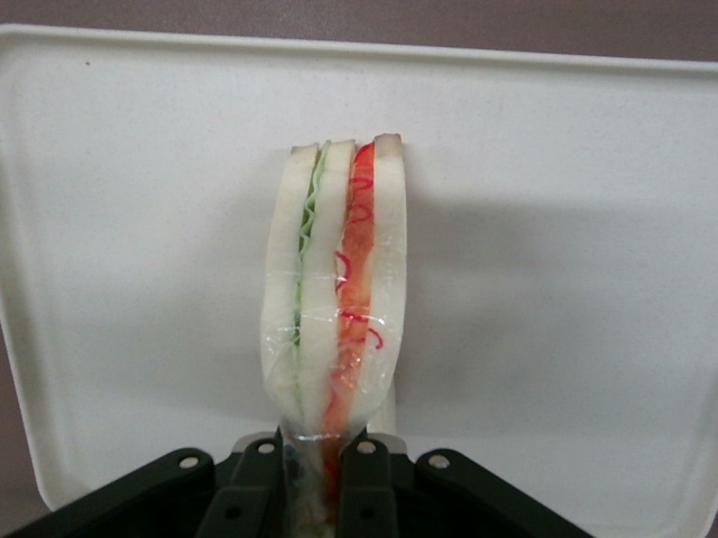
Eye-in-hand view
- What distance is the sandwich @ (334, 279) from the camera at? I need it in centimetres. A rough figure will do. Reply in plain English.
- From where the picture was taken, the sandwich @ (334, 279) is about 13 centimetres away.
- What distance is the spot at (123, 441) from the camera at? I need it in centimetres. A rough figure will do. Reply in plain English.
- From where the picture was taken, the spot at (123, 441) is about 25 centimetres away.
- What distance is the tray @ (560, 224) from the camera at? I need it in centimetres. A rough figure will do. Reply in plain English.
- From where the picture was taken, the tray @ (560, 224) is about 20 centimetres away.
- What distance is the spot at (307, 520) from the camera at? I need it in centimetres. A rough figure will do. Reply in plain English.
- From where the picture was taken, the spot at (307, 520) is about 11 centimetres away.
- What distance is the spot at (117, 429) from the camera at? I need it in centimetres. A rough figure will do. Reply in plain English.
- From where the picture was taken, the spot at (117, 429) is about 24 centimetres away.
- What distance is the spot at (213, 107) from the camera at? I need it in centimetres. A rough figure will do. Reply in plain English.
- From where the picture was taken, the spot at (213, 107) is about 19 centimetres away.
